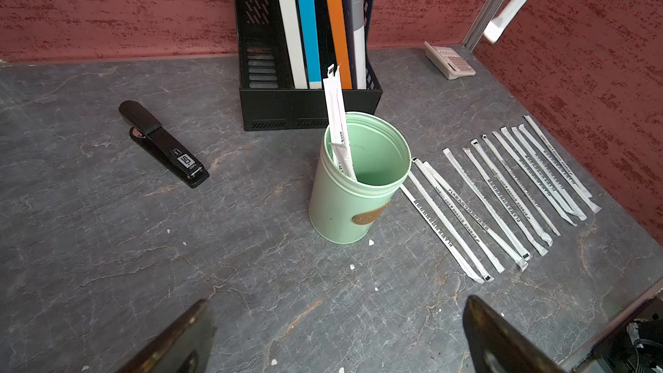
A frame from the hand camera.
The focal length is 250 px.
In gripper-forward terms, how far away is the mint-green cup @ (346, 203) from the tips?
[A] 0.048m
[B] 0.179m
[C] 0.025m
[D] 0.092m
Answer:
[B]
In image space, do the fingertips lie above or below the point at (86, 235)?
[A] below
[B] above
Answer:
[A]
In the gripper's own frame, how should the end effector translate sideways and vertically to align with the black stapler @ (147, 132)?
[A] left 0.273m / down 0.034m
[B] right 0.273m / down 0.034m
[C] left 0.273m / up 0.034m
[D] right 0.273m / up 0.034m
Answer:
[A]
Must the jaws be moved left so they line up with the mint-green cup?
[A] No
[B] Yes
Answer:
[A]
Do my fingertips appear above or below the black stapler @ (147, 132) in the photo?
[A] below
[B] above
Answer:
[A]
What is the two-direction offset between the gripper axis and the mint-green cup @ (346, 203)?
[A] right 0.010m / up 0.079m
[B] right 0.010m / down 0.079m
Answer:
[B]
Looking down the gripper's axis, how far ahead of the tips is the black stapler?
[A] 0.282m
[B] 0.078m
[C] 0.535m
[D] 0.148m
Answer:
[A]
